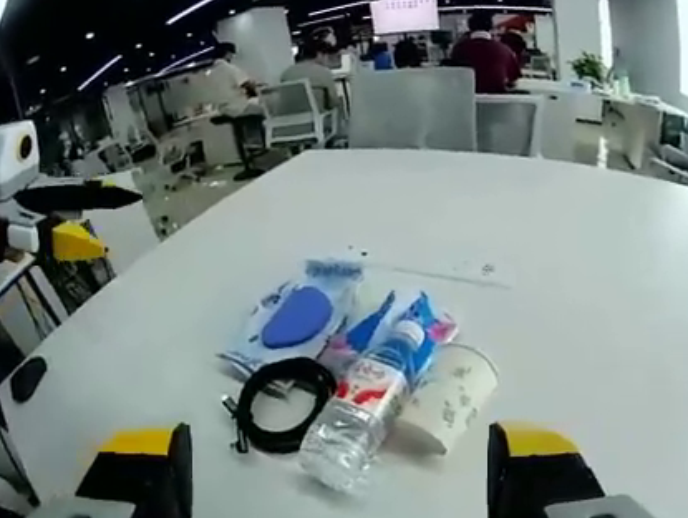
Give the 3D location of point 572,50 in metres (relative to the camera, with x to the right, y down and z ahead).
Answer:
(3.167, -2.884, 3.430)

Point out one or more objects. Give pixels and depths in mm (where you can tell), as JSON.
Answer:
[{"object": "desk", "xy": [634, 301]}, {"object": "thin paper strip", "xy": [443, 268], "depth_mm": 522}, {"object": "coiled black cable", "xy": [285, 404]}, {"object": "blue disc", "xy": [294, 316], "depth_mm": 461}, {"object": "blue-red pouch", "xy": [421, 316]}, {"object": "bottle", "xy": [372, 407], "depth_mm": 275}]

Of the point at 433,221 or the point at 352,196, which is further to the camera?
the point at 352,196

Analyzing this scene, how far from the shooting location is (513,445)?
3.17 inches

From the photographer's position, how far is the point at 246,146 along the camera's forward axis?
3.624m

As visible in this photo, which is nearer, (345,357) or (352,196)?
(345,357)

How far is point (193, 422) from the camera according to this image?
345 millimetres

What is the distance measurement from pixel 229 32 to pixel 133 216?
4.450 metres

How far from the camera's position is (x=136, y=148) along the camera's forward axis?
478.6cm

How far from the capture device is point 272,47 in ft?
16.409

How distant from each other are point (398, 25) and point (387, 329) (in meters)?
2.998

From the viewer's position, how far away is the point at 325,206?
0.782 metres

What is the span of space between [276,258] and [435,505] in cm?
48.9

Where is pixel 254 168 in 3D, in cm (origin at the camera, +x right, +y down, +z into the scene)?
(-98.4, -101.1, 373.0)

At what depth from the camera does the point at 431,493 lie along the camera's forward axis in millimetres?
249

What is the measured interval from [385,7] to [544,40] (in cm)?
327.7

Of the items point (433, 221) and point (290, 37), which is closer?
point (433, 221)

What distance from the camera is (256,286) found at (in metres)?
0.564
